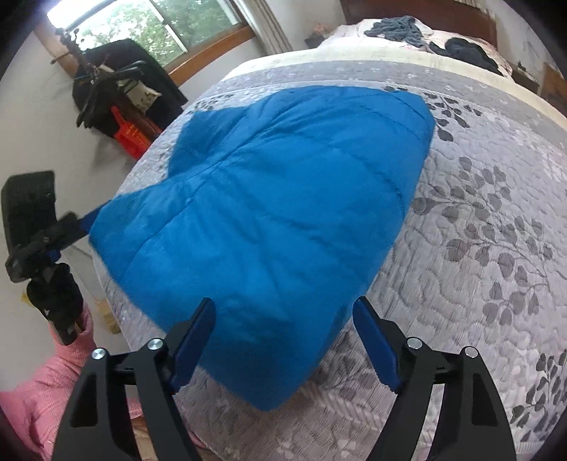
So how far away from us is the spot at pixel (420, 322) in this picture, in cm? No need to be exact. Close to 15 centimetres.
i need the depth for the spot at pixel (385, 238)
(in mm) Roughly 141 millimetres from the viewpoint.
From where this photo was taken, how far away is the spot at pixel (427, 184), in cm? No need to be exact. 20 centimetres from the camera.
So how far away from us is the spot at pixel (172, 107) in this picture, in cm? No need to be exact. That's 95 centimetres.
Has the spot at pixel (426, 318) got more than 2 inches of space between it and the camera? yes
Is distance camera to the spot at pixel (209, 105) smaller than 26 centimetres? no
